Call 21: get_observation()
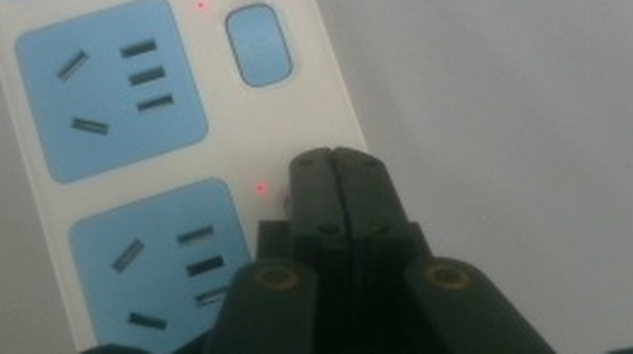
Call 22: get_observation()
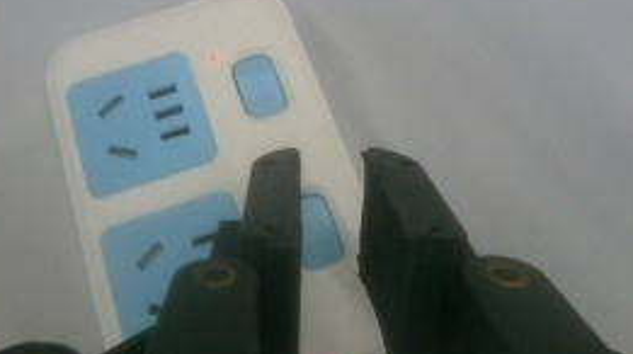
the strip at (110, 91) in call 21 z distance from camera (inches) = 4
